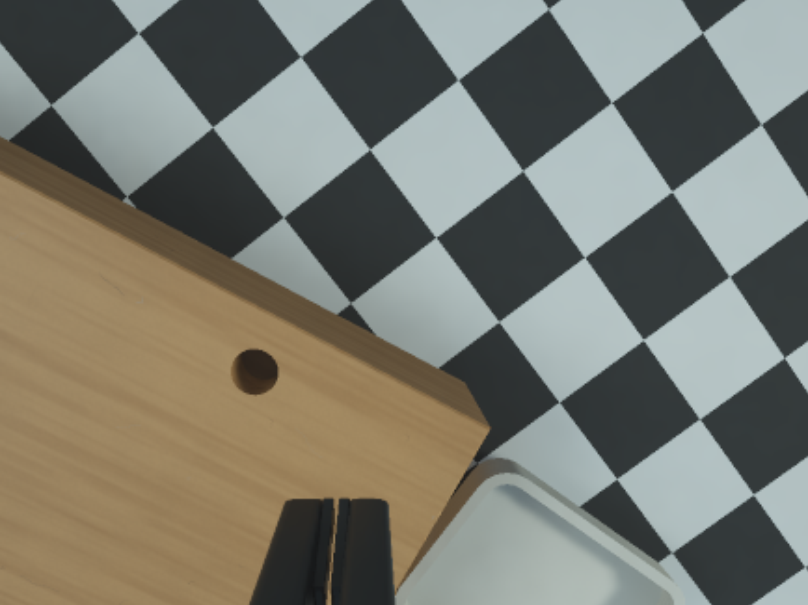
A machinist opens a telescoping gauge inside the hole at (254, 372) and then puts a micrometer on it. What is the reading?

Approx. 1.0 centimetres.

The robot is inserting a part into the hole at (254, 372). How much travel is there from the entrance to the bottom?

Approx. 1.3 centimetres.

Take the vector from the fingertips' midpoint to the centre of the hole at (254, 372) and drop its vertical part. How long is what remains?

Approx. 2.4 centimetres.

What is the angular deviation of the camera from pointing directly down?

Approx. 8°.

